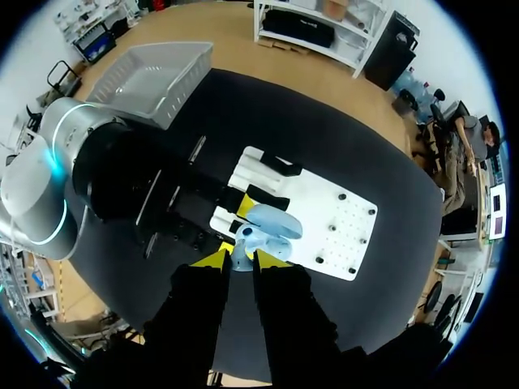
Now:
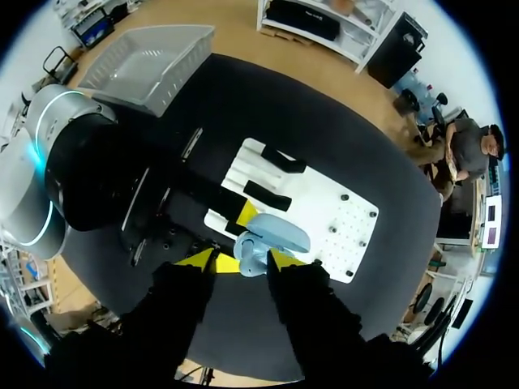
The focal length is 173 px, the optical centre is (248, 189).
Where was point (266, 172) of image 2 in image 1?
[265, 176]
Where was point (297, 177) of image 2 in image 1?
[294, 180]
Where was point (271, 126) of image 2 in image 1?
[269, 134]
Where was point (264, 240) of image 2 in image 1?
[262, 228]
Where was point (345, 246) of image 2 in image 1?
[345, 244]
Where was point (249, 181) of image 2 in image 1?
[250, 185]
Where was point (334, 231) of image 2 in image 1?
[334, 229]
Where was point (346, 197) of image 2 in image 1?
[344, 196]
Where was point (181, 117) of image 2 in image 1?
[186, 129]
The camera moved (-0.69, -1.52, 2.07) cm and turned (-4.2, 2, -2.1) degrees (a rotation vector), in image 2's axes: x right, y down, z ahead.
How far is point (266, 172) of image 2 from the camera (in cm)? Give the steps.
Same point in image 1: (265, 176)
Lens distortion: small
With the camera's turn undone = (265, 176) rotated by (4.2, -2, 2.1) degrees = (260, 164)
Disparity in y = 164 - 172 = -8 px, too small to triangulate
Estimated depth ~ 27.2 cm
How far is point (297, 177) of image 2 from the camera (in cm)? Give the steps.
Same point in image 1: (294, 180)
Lens distortion: small
With the camera's turn undone = (294, 180) rotated by (4.2, -2, 2.1) degrees = (288, 169)
Disparity in x = 288 - 297 = -9 px, too small to triangulate
Estimated depth ~ 27.3 cm
